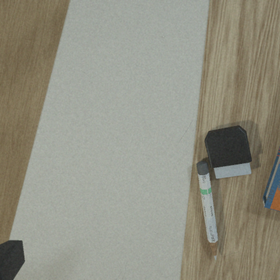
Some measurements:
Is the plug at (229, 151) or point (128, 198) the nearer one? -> The plug at (229, 151), it seems.
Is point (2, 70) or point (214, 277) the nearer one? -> Point (214, 277), it seems.
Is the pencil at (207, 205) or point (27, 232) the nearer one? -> The pencil at (207, 205), it seems.
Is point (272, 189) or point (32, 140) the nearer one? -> Point (272, 189), it seems.
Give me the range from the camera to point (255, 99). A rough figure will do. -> Looks like 25 cm.
